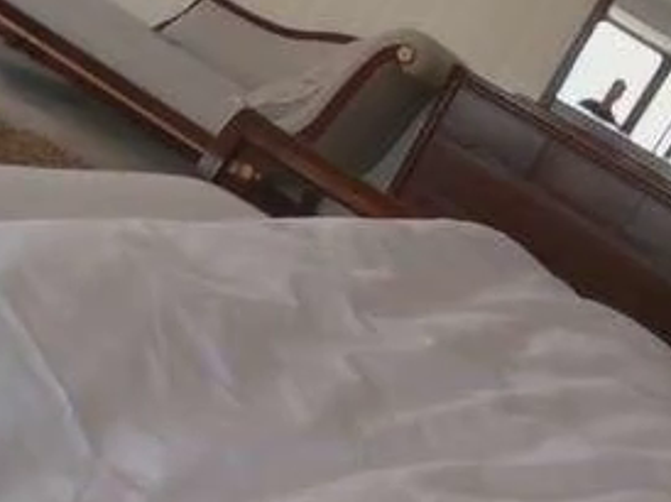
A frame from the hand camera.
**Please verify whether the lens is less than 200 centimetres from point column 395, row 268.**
Yep

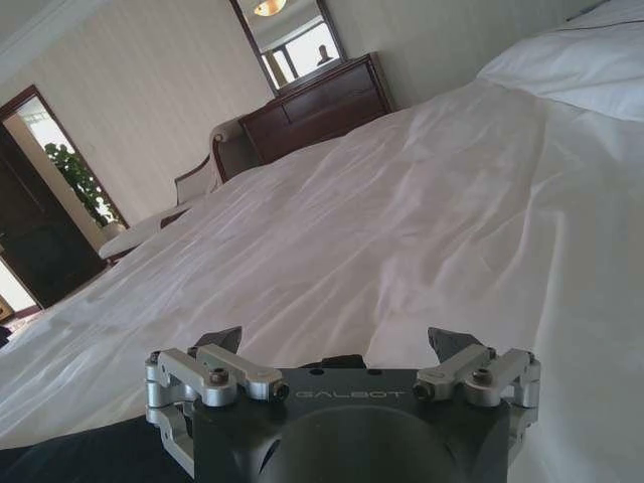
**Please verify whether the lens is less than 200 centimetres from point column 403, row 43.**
Nope

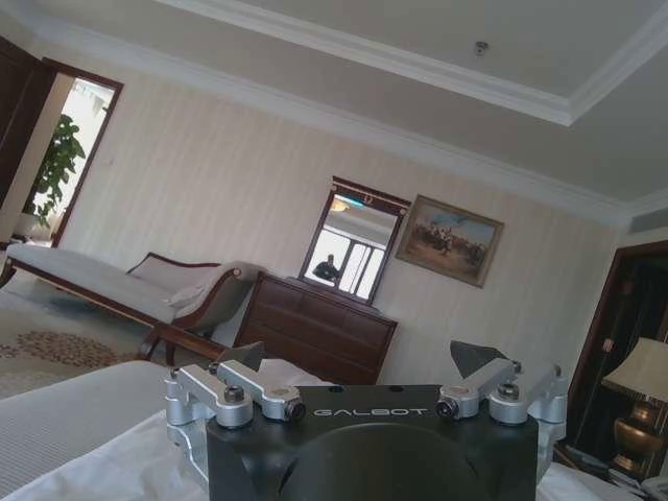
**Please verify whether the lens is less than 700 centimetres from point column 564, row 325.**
Yep

